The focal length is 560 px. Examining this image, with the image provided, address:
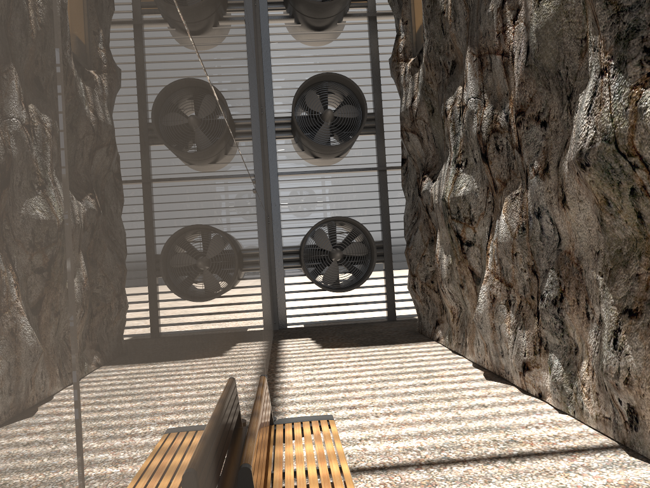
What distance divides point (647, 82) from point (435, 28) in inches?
207

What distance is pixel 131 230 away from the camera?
3.95 feet

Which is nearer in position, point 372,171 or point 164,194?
point 164,194

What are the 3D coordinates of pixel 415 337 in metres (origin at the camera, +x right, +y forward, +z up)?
(1.69, 10.54, -1.74)

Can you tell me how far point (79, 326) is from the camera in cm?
88

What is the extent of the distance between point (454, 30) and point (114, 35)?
7351mm

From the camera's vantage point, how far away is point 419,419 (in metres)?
5.39

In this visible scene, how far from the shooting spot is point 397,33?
10934 mm

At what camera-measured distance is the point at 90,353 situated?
3.00 feet

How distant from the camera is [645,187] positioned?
153 inches

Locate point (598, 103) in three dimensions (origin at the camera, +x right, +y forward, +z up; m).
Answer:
(2.03, 4.18, 1.04)

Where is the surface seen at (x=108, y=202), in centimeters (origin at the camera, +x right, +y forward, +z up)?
(-41, 106, 8)

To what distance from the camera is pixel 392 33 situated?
13.5 m

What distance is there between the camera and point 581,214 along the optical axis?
482 centimetres

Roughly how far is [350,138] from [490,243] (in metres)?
6.62

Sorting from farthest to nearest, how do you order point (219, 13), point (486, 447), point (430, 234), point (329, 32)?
1. point (329, 32)
2. point (430, 234)
3. point (486, 447)
4. point (219, 13)

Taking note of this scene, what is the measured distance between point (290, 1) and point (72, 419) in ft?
42.4

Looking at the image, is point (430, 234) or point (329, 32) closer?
point (430, 234)

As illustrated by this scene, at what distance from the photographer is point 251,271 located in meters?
5.24

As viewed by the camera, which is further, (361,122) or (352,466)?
(361,122)

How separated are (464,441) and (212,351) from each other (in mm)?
3122

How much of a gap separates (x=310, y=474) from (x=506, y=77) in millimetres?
4860

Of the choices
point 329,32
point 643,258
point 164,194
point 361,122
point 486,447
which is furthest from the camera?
point 329,32
